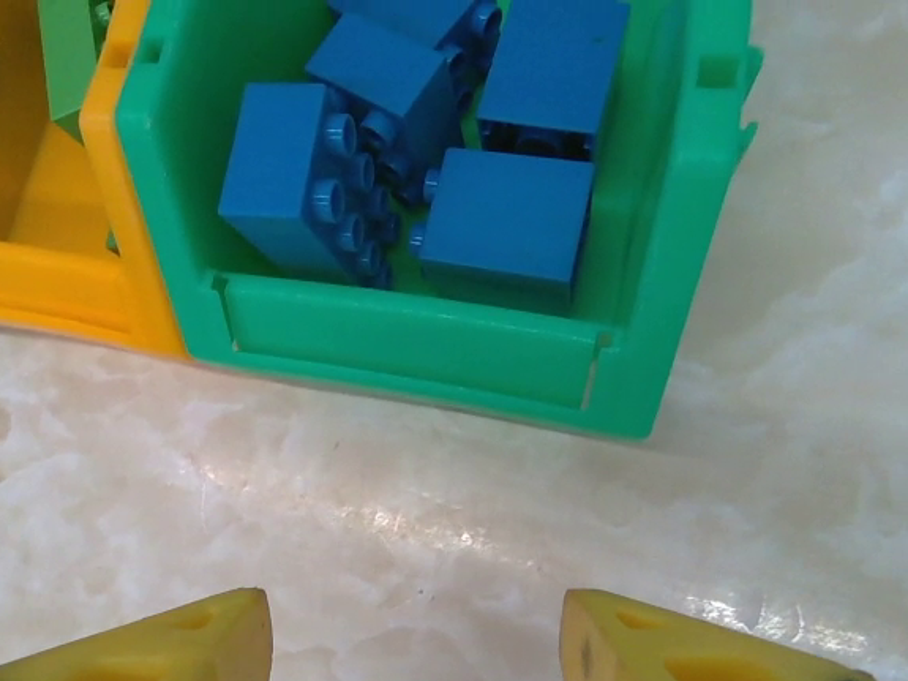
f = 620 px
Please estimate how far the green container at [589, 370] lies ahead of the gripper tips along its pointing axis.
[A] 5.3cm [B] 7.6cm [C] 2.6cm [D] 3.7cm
A
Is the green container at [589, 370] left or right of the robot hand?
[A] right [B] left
A
